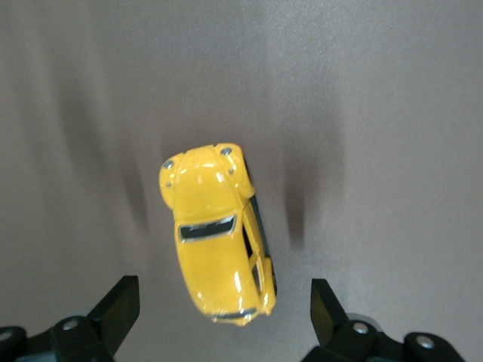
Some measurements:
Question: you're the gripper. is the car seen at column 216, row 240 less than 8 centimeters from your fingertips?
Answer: yes

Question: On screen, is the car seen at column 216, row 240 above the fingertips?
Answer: yes

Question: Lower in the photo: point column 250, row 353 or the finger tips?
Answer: point column 250, row 353

